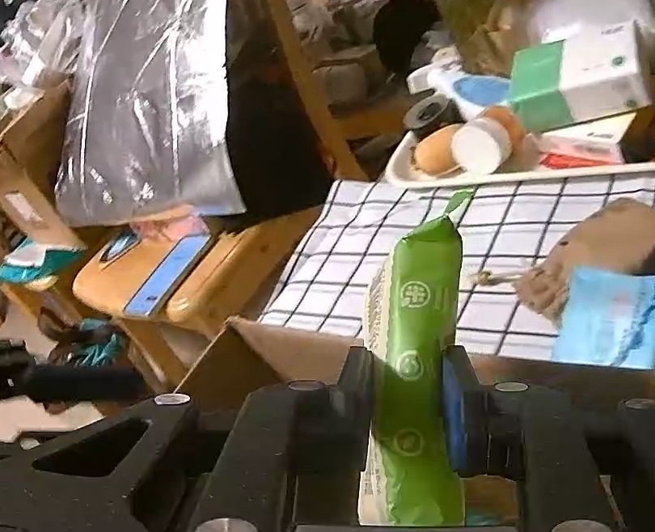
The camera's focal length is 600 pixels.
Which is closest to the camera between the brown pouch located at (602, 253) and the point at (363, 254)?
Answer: The brown pouch located at (602, 253) is in front.
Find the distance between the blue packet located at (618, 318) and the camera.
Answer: The camera is 343 mm from the blue packet located at (618, 318).
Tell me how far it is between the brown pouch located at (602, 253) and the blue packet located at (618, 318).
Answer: Roughly 78 mm in a straight line.
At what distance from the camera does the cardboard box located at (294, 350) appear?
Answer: Close to 300 mm.
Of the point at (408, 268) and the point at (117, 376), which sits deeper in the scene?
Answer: The point at (117, 376) is deeper.
